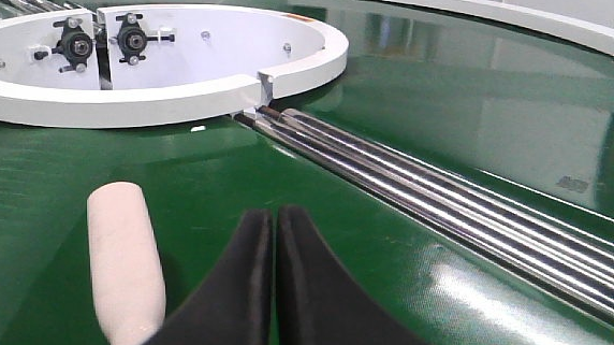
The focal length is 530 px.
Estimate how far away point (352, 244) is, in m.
0.42
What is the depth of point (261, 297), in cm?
9.0
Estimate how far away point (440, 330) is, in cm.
33.7
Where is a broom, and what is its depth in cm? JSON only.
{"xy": [126, 266], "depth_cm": 30.0}
